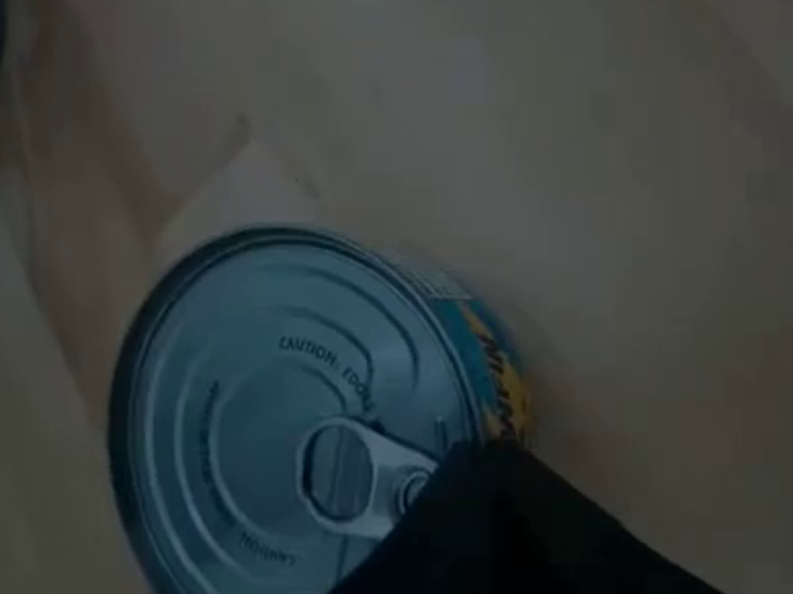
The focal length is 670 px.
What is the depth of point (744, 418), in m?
0.12
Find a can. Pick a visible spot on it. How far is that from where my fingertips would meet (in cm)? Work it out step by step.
Where the fingertips would meet: pixel (484, 459), depth ~ 10.9 cm
Can: pixel (298, 332), depth ~ 12.3 cm
Ahead = object depth - fingertip depth = 12.3 - 10.9 = 1.4 cm
Right of the fingertips ~ -3.3 cm
Down from the fingertips ~ -2.1 cm
Distance = sqrt(ahead**2 + right**2 + down**2) = sqrt(1.4**2 + (-3.3)**2 + (-2.1)**2) = 4.2 cm
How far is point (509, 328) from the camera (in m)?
0.14
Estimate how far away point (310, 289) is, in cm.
12.2
